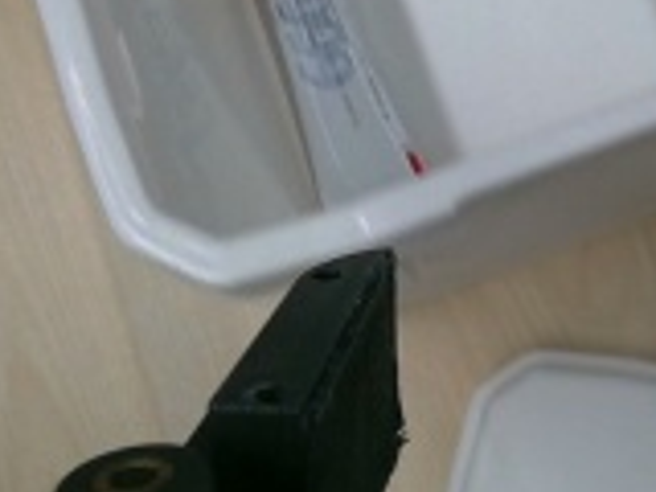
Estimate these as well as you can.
**Of pixel (580, 207) and pixel (506, 260), which lies nearer to the camera?**
Pixel (580, 207) is in front.

**How far is pixel (239, 260) away from pixel (498, 96) in inches?**
Straight line: 6.2 inches.

**Give me the depth of pixel (498, 96). Answer in inches.**
It's roughly 10.7 inches from the lens.

**What's the camera depth reading for pixel (305, 137) in inches?**
10.9 inches from the camera.

**What depth would a depth sensor at the camera report for pixel (301, 432) in inches?**
Around 2.8 inches.

**How far does pixel (330, 129) lie from the point of view of this shot in inches?**
About 10.5 inches from the camera.

**Depth reading at pixel (239, 260) in inches?**
It's 5.3 inches away.

**In three-dimensional space, how far apart are pixel (580, 207) and pixel (305, 137) in inches?**
About 4.0 inches.

